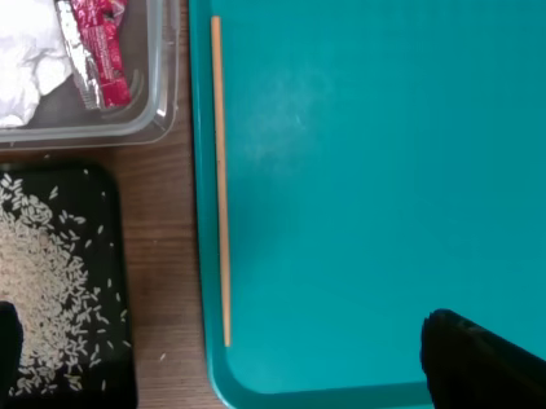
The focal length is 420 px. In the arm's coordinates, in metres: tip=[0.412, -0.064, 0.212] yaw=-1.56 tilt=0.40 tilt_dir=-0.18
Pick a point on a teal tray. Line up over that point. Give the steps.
Teal tray: pixel (413, 52)
Where the gripper would land: (199, 208)
Offset right in the picture ≈ 0.157 m
Offset up in the picture ≈ 0.114 m
Picture right, in the arm's axes = (cos(yaw), sin(yaw)) = (cos(-1.56), sin(-1.56)) = (0.011, -1.000)
Picture up, in the arm's axes = (-sin(yaw), cos(yaw)) = (1.000, 0.011)
Move = offset right × picture right + offset up × picture up = 0.157 × (0.011, -1.000) + 0.114 × (1.000, 0.011) = (0.116, -0.156) m
Target = tip + move = (0.412, -0.064) + (0.116, -0.156) = (0.528, -0.220) m
Length of the move = √(0.116² + (-0.156)²) = 0.194 m
Lined up before moving (within 0.02 m)? 0.194 ≥ 0.02, so no
